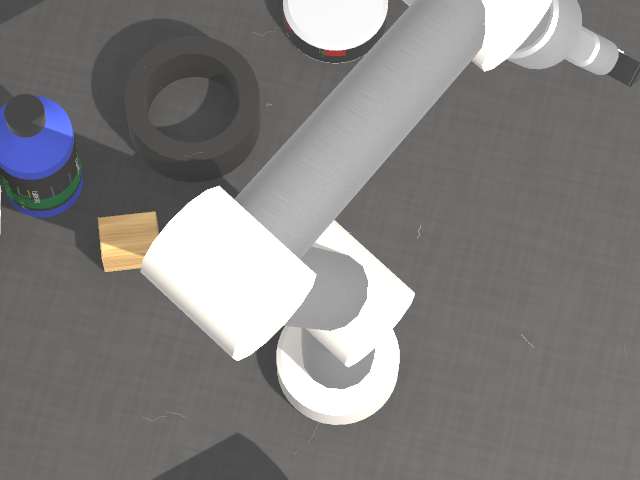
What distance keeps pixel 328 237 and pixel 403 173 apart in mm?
263

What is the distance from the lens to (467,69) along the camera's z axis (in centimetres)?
209.0

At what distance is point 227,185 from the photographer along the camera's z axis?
2.056 m

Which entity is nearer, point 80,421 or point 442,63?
point 442,63

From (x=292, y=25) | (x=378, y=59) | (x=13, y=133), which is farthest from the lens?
(x=292, y=25)

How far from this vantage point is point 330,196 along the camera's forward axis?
1.588 m

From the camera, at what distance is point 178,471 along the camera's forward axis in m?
1.979

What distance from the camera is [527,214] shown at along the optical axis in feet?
6.722

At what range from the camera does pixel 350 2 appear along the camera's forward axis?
2.071m

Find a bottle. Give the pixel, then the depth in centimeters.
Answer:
[38, 156], 194.4 centimeters

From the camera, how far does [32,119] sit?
1.920m

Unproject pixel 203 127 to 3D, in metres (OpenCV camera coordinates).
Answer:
(-0.094, -0.091, 2.073)

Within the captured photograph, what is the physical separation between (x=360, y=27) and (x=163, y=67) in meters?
0.161

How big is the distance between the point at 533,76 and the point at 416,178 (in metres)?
0.130

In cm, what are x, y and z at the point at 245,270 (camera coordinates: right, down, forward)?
(-4.4, 1.8, 152.0)

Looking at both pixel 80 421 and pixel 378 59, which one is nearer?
pixel 378 59

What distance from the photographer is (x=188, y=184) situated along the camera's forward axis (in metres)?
2.056

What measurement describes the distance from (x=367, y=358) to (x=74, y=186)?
0.282 meters
